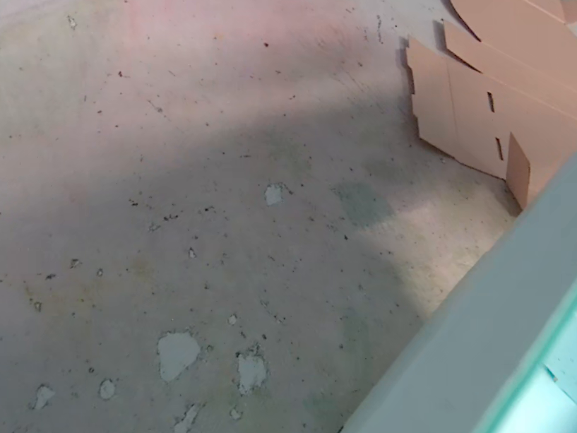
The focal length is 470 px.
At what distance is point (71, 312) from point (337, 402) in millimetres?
130

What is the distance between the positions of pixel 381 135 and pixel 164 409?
221 millimetres

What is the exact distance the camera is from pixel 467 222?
0.334m

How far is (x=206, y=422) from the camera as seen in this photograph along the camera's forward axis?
19.8cm

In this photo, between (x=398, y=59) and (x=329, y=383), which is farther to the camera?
(x=398, y=59)

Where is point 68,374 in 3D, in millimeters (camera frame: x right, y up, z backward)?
(-89, -60, -184)

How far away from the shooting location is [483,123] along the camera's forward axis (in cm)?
39.4

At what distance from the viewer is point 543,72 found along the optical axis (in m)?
0.480

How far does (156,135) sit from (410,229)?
0.164 m

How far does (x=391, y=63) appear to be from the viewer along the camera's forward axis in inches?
14.82

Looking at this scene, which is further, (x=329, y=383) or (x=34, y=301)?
(x=329, y=383)

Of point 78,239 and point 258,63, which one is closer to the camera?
point 78,239

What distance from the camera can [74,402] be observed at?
0.180 metres

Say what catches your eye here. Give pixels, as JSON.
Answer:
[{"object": "lid", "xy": [491, 313]}]

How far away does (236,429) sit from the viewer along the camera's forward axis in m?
0.202

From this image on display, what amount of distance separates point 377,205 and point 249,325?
0.391 ft

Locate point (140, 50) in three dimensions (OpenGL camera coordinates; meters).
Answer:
(-0.084, 0.085, -0.273)

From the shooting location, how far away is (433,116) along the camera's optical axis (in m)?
0.365
